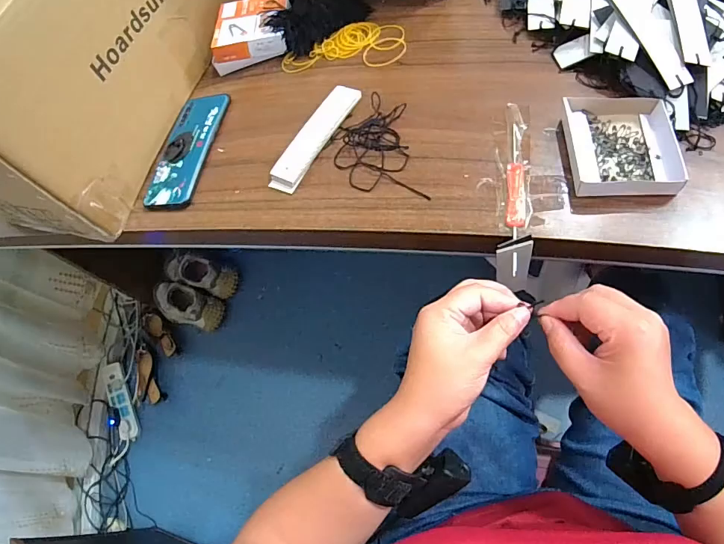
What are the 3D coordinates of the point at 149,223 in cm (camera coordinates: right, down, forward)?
(-25.3, -5.9, 50.4)

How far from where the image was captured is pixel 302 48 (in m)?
0.53

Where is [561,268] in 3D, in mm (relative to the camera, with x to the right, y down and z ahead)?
(423, -11, 920)

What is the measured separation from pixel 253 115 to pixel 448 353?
377 millimetres

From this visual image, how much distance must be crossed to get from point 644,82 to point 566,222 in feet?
0.60

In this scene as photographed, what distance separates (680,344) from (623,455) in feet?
0.72

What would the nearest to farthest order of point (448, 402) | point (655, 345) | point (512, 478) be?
point (655, 345)
point (448, 402)
point (512, 478)

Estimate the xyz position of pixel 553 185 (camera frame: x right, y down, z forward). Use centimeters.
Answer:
(17.0, -8.0, 38.7)

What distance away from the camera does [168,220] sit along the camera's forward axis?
494 mm

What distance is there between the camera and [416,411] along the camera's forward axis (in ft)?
1.00

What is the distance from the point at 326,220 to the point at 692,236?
346 mm

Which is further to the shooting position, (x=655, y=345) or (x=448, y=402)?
(x=448, y=402)

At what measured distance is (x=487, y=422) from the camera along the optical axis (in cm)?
49.2

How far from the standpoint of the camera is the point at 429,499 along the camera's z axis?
13.77 inches

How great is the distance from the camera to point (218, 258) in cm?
130.0

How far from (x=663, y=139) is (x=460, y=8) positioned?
1.010 feet

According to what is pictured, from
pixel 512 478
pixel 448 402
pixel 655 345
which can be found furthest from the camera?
pixel 512 478

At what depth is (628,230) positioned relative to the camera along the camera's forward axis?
36.0 cm

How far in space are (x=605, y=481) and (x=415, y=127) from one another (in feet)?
1.42

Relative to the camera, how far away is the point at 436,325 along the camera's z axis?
1.031 ft

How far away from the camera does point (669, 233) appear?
0.35 metres
